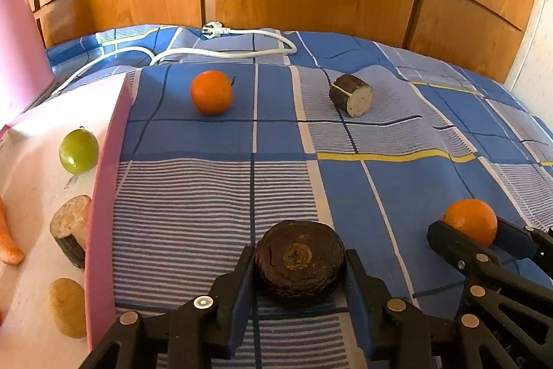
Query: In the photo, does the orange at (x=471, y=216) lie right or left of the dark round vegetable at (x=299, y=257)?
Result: right
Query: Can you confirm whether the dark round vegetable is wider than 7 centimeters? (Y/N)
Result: N.
